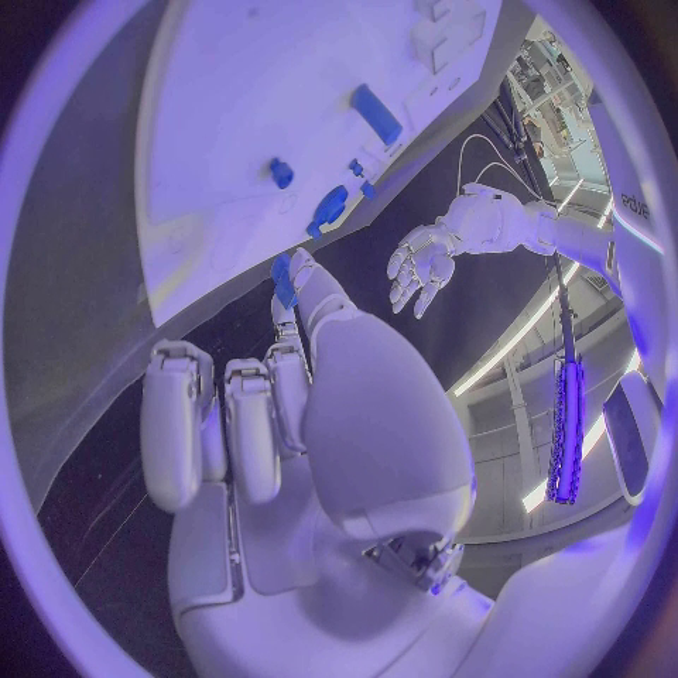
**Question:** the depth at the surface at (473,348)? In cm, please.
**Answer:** 112.7 cm or so.

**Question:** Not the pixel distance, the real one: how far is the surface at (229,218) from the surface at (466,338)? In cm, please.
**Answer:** approx 140.4 cm

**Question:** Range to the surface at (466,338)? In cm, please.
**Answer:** I'd estimate 111.2 cm.

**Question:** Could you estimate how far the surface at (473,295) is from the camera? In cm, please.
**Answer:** Close to 100.5 cm.

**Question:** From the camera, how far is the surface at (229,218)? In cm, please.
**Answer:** Maybe 12.6 cm.

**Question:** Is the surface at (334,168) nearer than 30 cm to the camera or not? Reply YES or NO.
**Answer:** YES

